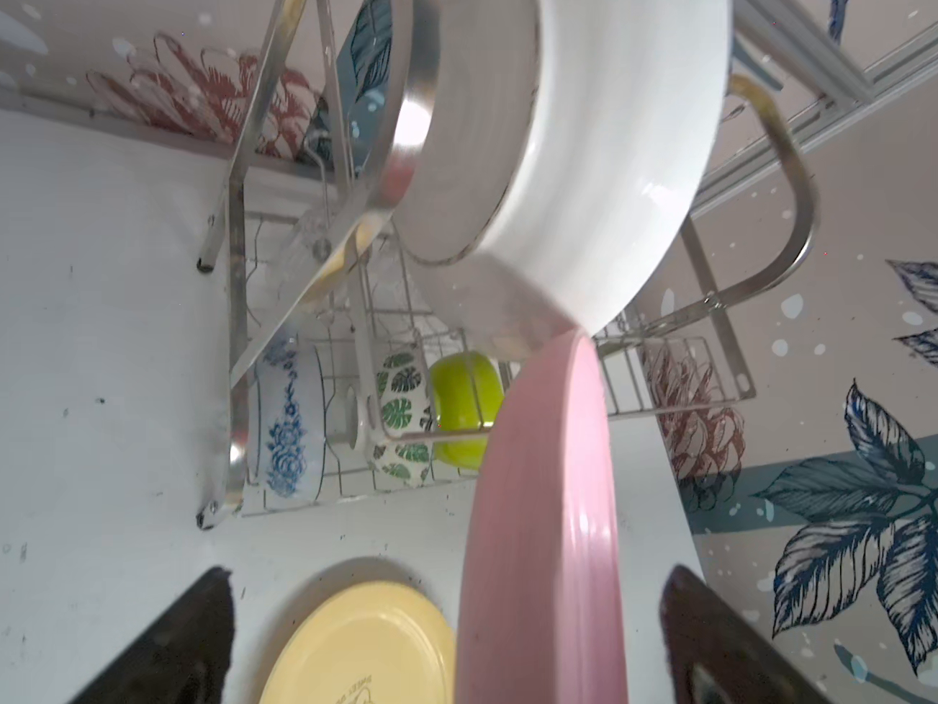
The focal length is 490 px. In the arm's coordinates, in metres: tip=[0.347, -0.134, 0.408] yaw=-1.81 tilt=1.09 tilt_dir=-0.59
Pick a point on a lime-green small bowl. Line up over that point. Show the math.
Lime-green small bowl: pixel (449, 388)
Spot straight below the gripper: (163, 605)
Error right in the picture ≈ 0.183 m
Error up in the picture ≈ 0.161 m
Picture right, in the arm's axes = (cos(yaw), sin(yaw)) = (cos(-1.81), sin(-1.81)) = (-0.237, -0.972)
Picture up, in the arm's axes = (-sin(yaw), cos(yaw)) = (0.972, -0.237)
Move = error right · picture right + error up · picture up = 0.183 · (-0.237, -0.972) + 0.161 · (0.972, -0.237) = (0.113, -0.216) m
Target = tip + move = (0.347, -0.134) + (0.113, -0.216) = (0.460, -0.350) m
Distance to move = √(0.113² + (-0.216)²) = 0.244 m
Lined up to begin with (within 0.02 m)? 0.244 ≥ 0.02, so no
